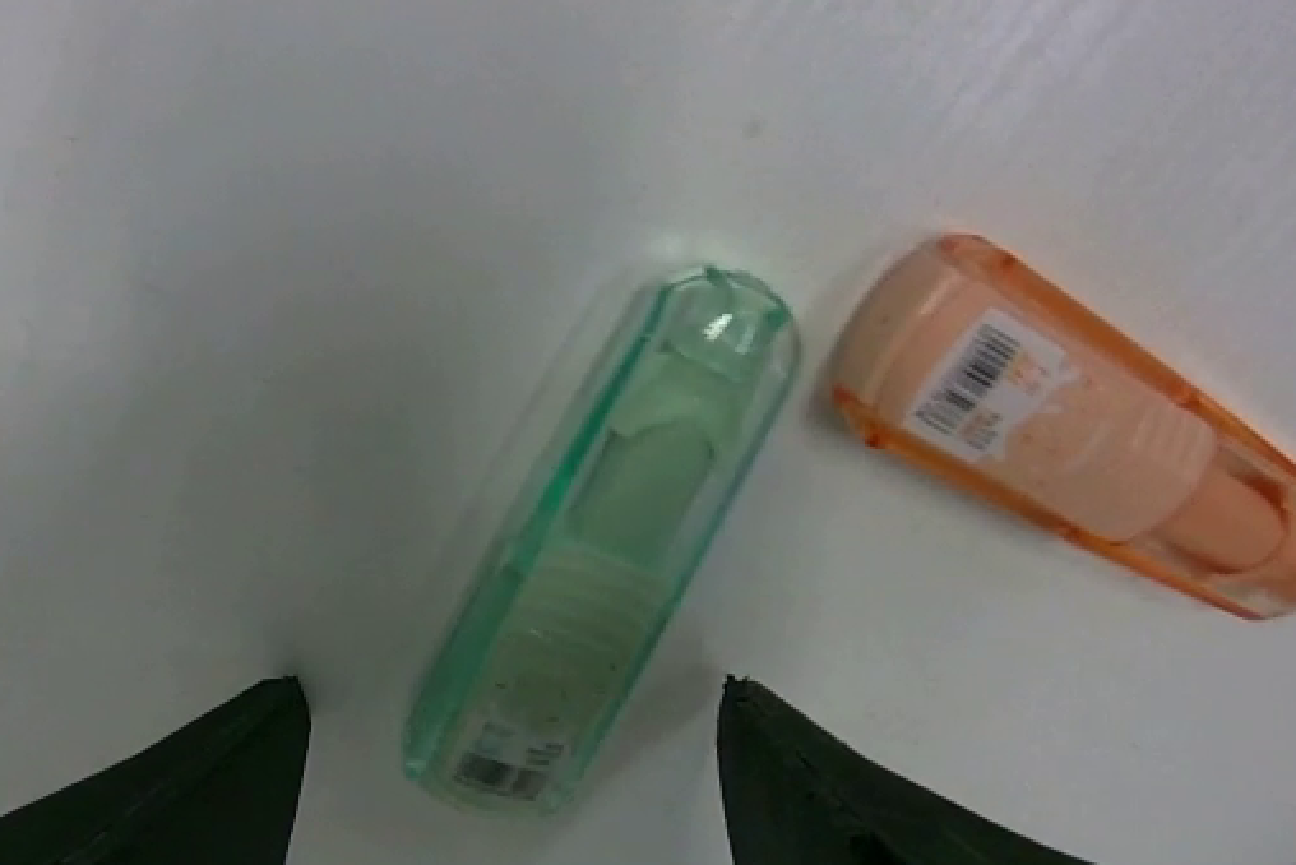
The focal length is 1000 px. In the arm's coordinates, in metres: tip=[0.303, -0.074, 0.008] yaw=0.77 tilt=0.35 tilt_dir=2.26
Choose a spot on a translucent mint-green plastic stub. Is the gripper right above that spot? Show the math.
Translucent mint-green plastic stub: at (585, 570)
Spot straight below the gripper: (502, 702)
Gap right in the picture ≈ 0.011 m
Gap up in the picture ≈ 0.026 m
Picture right, in the arm's axes = (cos(yaw), sin(yaw)) = (cos(0.77), sin(0.77)) = (0.718, 0.696)
Picture up, in the arm's axes = (-sin(yaw), cos(yaw)) = (-0.696, 0.718)
Move = gap right * picture right + gap up * picture up = 0.011 * (0.718, 0.696) + 0.026 * (-0.696, 0.718) = (-0.010, 0.026) m
New position = tip + move = (0.303, -0.074) + (-0.010, 0.026) = (0.293, -0.048) m
Distance to move = sqrt((-0.010)^2 + 0.026^2) = 0.028 m
Lined up (within 0.02 m)? 0.028 >= 0.02, so no
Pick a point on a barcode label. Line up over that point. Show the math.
Barcode label: at (1006, 366)
Spot straight below the gripper: (502, 702)
Gap right in the picture ≈ 0.061 m
Gap up in the picture ≈ 0.053 m
Picture right, in the arm's axes = (cos(yaw), sin(yaw)) = (cos(0.77), sin(0.77)) = (0.718, 0.696)
Picture up, in the arm's axes = (-sin(yaw), cos(yaw)) = (-0.696, 0.718)
Move = gap right * picture right + gap up * picture up = 0.061 * (0.718, 0.696) + 0.053 * (-0.696, 0.718) = (0.007, 0.081) m
New position = tip + move = (0.303, -0.074) + (0.007, 0.081) = (0.310, 0.007) m
Distance to move = sqrt(0.007^2 + 0.081^2) = 0.081 m
Lined up to begin with (within 0.02 m)? 0.081 >= 0.02, so no
